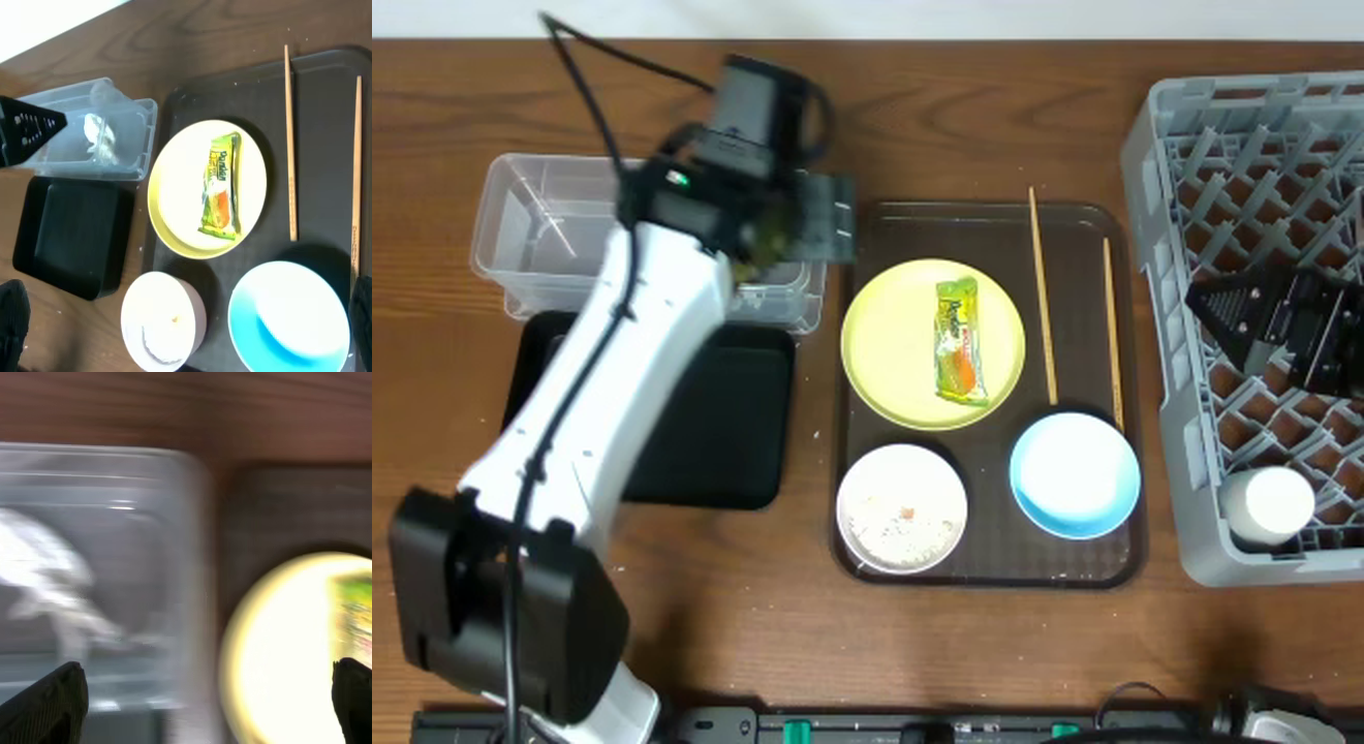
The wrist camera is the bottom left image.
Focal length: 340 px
What's the left-right separation from the fingertips to the yellow-green plate at pixel <339, 646>?
[A] left by 0.112 m
[B] right by 0.112 m
Answer:
B
Sideways distance, fingertips to the white plastic scrap at pixel <28, 563>?
[A] left by 0.129 m
[B] right by 0.129 m
Answer:
A
How far is the yellow-green plate at pixel <339, 646> in front of your fingers, counting only the direction they point?
[A] 0.149 m
[B] 0.249 m
Answer:
A
